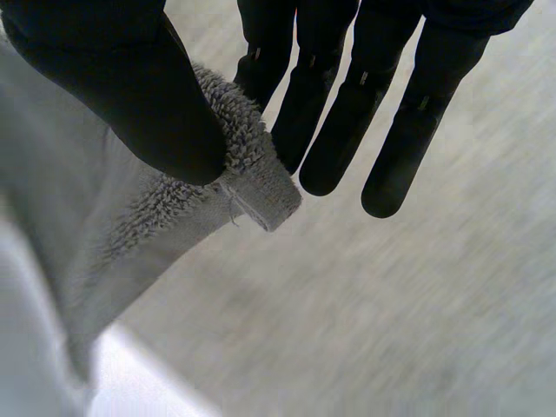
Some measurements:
How far is the spot at pixel 497,300 from where the picture was taken, in mm? No need to be exact. Use a full sentence.
From the viewpoint of this photo, the spot at pixel 497,300 is 493 millimetres away.

In this picture, how far from the camera is the spot at pixel 506,322, in mm? No need to be exact. Use a full sentence.
Measured from the camera, the spot at pixel 506,322 is 493 millimetres away.

The spot at pixel 398,250 is less than 210 millimetres from camera, true? Answer yes or no.
no

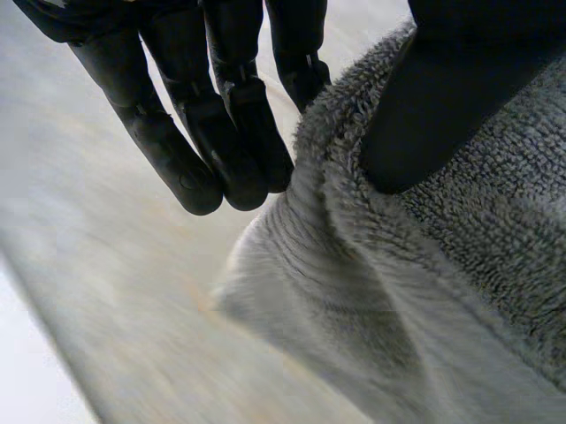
How far is the spot at pixel 134,373 from where the picture was taken, in mm? No need to be exact. Use a full sentence.
From the viewpoint of this photo, the spot at pixel 134,373 is 504 millimetres away.

In this picture, how far from the camera is the spot at pixel 163,411, in mm? No need to be exact. Use a full sentence.
Measured from the camera, the spot at pixel 163,411 is 480 millimetres away.

The spot at pixel 161,219 is less than 1000 millimetres from camera, true? Answer yes or no.
yes

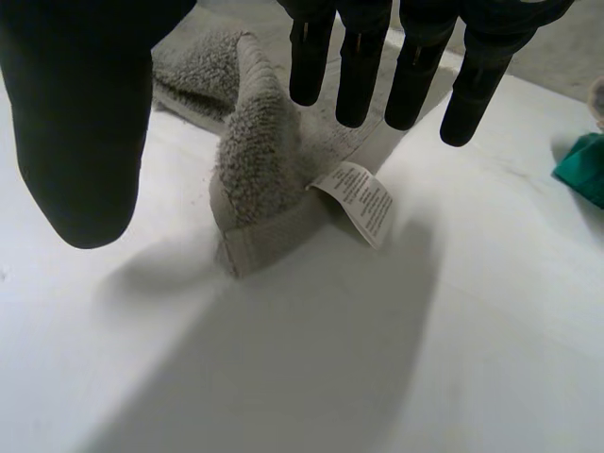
How far is the spot at pixel 279,421 from where the picture was taken, in mm? No need to be exact. Use a full sentence.
From the viewpoint of this photo, the spot at pixel 279,421 is 120 millimetres away.

In this picture, how far from the camera is the spot at pixel 122,314, in mm? No need to be exact. Use a full sentence.
Measured from the camera, the spot at pixel 122,314 is 134 millimetres away.

The spot at pixel 72,314 is less than 57 millimetres from camera, true? Answer yes or no.
no

